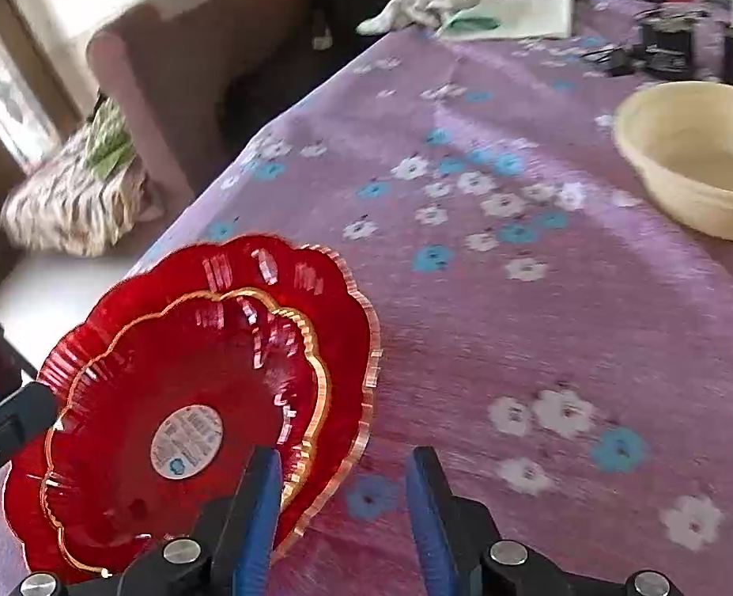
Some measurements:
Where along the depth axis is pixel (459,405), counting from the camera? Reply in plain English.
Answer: Depth: 0.210 m.
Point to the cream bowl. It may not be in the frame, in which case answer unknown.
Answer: (723,166)
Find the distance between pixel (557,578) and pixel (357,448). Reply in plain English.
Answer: Roughly 0.096 m.
